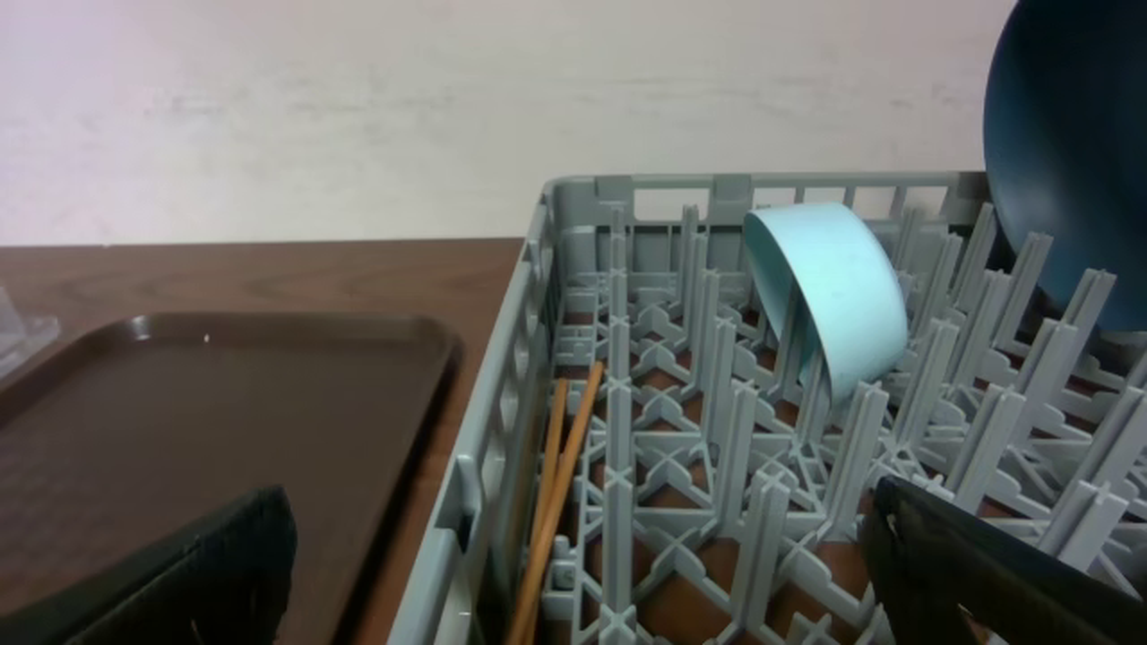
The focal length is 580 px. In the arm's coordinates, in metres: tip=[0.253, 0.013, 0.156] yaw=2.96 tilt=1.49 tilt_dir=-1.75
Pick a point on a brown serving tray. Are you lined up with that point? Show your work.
Brown serving tray: at (189, 409)
Where the gripper would land if lowered vertically: below the image
Error right in the image ≈ -0.265 m
Error up in the image ≈ 0.241 m
Image right, in the arm's axes = (cos(yaw), sin(yaw)) = (cos(2.96), sin(2.96)) = (-0.984, 0.181)
Image up, in the arm's axes = (-sin(yaw), cos(yaw)) = (-0.181, -0.984)
Move = error right × image right + error up × image up = -0.265 × (-0.984, 0.181) + 0.241 × (-0.181, -0.984) = (0.217, -0.285) m
New position = tip + move = (0.253, 0.013) + (0.217, -0.285) = (0.470, -0.272) m
Distance to move = √(0.217² + (-0.285)²) = 0.358 m
Lined up (within 0.02 m)? 0.358 ≥ 0.02, so no
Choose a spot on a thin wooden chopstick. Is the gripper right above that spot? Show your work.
Thin wooden chopstick: at (540, 552)
Where the gripper would land if lowered vertically: below the image
Error right in the image ≈ -0.021 m
Error up in the image ≈ 0.109 m
Image right, in the arm's axes = (cos(yaw), sin(yaw)) = (cos(2.96), sin(2.96)) = (-0.984, 0.181)
Image up, in the arm's axes = (-sin(yaw), cos(yaw)) = (-0.181, -0.984)
Move = error right × image right + error up × image up = -0.021 × (-0.984, 0.181) + 0.109 × (-0.181, -0.984) = (0.001, -0.111) m
New position = tip + move = (0.253, 0.013) + (0.001, -0.111) = (0.254, -0.098) m
Distance to move = √(0.001² + (-0.111)²) = 0.111 m
Lined up (within 0.02 m)? 0.111 ≥ 0.02, so no
